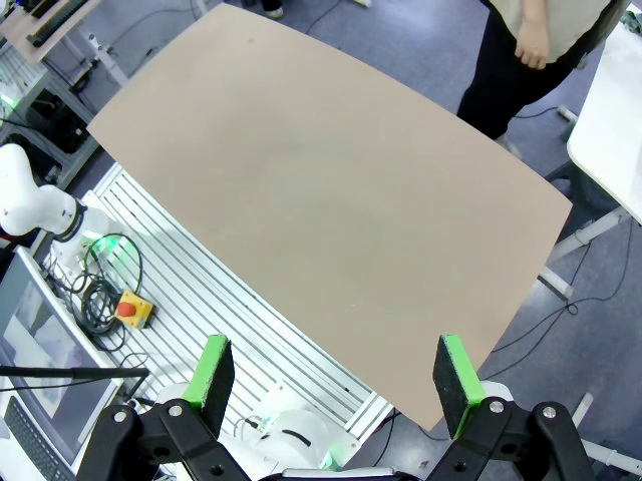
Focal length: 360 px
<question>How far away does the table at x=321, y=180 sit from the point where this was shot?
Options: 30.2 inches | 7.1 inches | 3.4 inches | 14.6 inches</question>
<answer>30.2 inches</answer>
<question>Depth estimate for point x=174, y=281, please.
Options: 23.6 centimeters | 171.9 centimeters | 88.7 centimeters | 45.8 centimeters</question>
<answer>88.7 centimeters</answer>
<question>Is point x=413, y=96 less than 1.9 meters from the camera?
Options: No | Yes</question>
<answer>Yes</answer>
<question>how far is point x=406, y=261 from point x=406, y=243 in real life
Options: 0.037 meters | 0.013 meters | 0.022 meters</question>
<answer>0.037 meters</answer>
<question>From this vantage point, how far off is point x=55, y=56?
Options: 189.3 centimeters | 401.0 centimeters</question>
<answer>189.3 centimeters</answer>
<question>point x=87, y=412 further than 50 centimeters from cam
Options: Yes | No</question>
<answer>Yes</answer>
